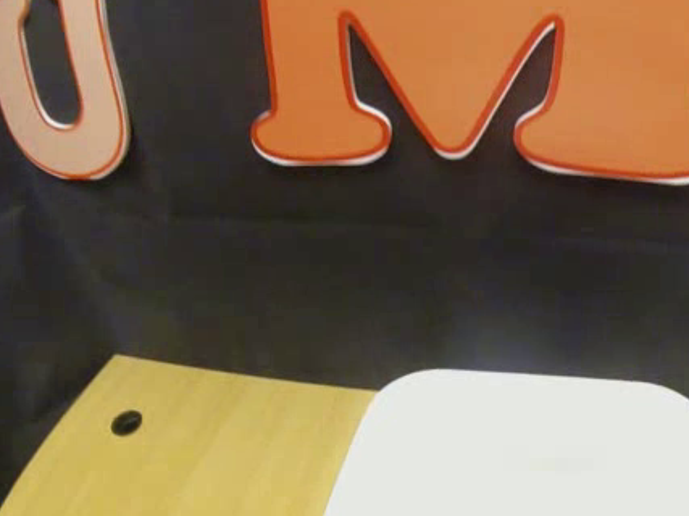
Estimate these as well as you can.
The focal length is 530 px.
How far is the closed white lid at (x=610, y=449) from where the picture was taken (cm)?
25 centimetres
Depth check: is the surface at (x=417, y=355) in front of the surface at (x=149, y=160) from the camera's point of view? (Y/N)
N
distance from camera to the surface at (x=283, y=242) (cm)?
50 centimetres
